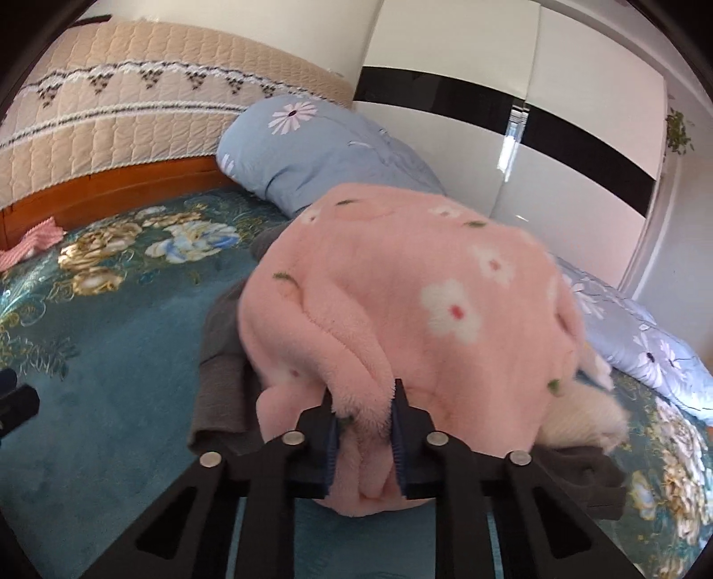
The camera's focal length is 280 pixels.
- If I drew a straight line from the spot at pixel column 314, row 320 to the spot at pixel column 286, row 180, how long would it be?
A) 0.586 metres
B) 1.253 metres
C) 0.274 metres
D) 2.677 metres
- A
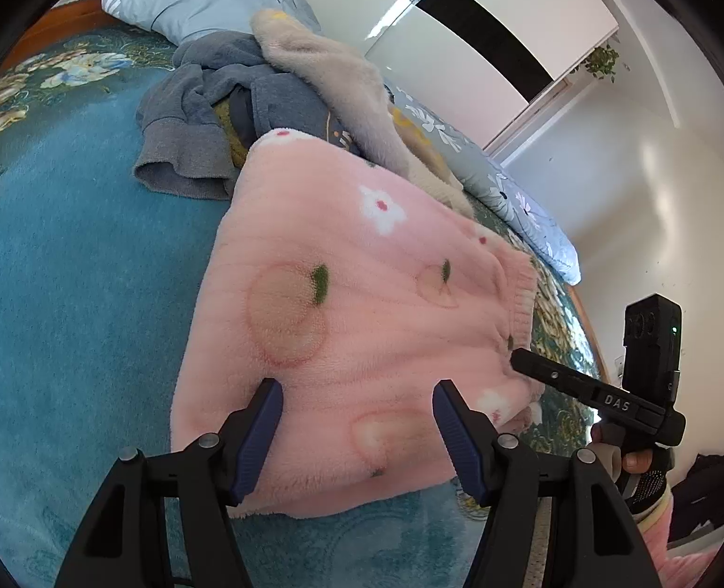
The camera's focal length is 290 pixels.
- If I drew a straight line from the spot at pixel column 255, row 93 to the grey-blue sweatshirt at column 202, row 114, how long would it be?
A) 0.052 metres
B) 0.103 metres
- A
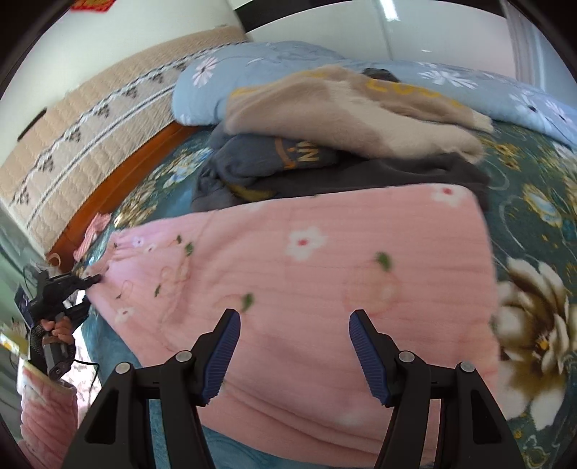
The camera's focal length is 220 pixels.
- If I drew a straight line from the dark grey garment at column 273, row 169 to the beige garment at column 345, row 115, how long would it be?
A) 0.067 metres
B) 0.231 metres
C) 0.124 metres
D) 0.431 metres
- C
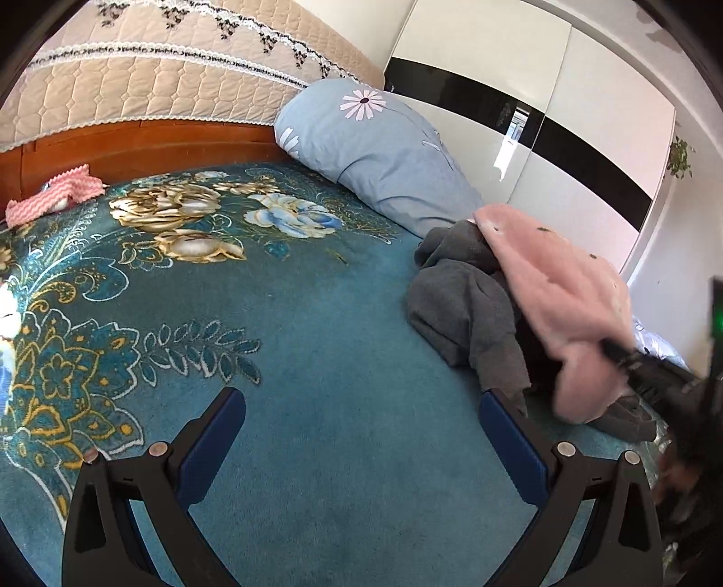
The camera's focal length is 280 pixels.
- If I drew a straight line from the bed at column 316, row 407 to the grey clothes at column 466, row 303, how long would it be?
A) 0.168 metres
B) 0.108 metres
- A
